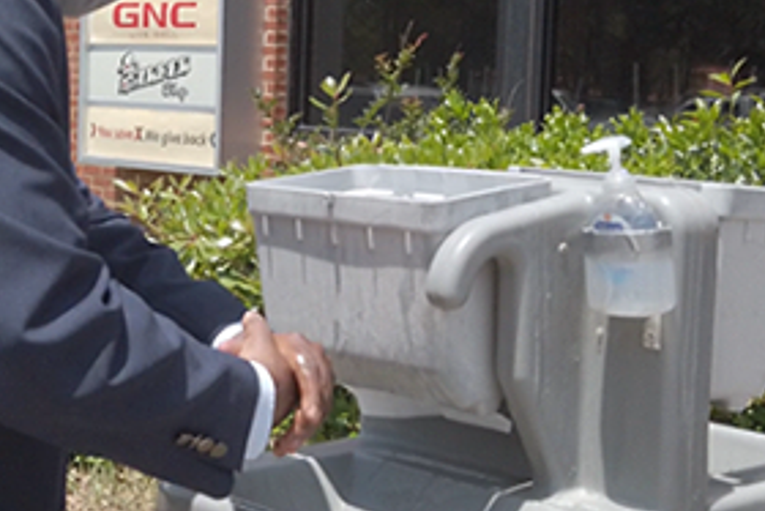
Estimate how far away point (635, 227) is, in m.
2.38
